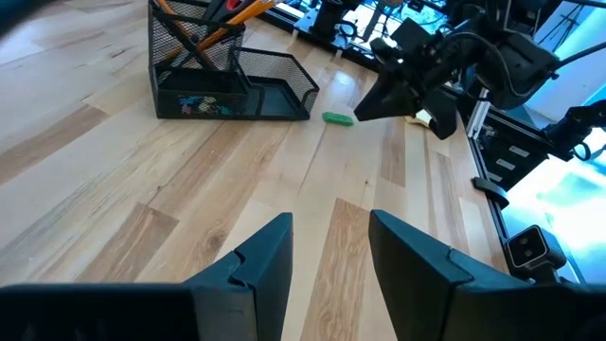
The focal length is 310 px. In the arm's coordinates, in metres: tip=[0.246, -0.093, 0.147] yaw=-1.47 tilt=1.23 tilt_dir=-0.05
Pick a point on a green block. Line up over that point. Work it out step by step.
Green block: at (337, 118)
Going straight down, the gripper lands: below the picture
Offset right in the picture ~ 0.102 m
Offset up in the picture ~ 0.353 m
Picture right, in the arm's axes = (cos(yaw), sin(yaw)) = (cos(-1.47), sin(-1.47)) = (0.101, -0.995)
Picture up, in the arm's axes = (-sin(yaw), cos(yaw)) = (0.995, 0.101)
Move = offset right * picture right + offset up * picture up = 0.102 * (0.101, -0.995) + 0.353 * (0.995, 0.101) = (0.362, -0.066) m
Target = tip + move = (0.246, -0.093) + (0.362, -0.066) = (0.608, -0.159) m
Length of the move = sqrt(0.362**2 + (-0.066)**2) = 0.368 m
Lined up to begin with (within 0.02 m)? 0.368 >= 0.02, so no
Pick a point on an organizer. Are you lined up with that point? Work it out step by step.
Organizer: at (225, 81)
Going straight down, the gripper lands: below the picture
Offset right in the picture ~ -0.074 m
Offset up in the picture ~ 0.326 m
Picture right, in the arm's axes = (cos(yaw), sin(yaw)) = (cos(-1.47), sin(-1.47)) = (0.101, -0.995)
Picture up, in the arm's axes = (-sin(yaw), cos(yaw)) = (0.995, 0.101)
Move = offset right * picture right + offset up * picture up = -0.074 * (0.101, -0.995) + 0.326 * (0.995, 0.101) = (0.317, 0.107) m
Target = tip + move = (0.246, -0.093) + (0.317, 0.107) = (0.563, 0.014) m
Length of the move = sqrt(0.317**2 + 0.107**2) = 0.335 m
Lined up (within 0.02 m)? 0.335 >= 0.02, so no
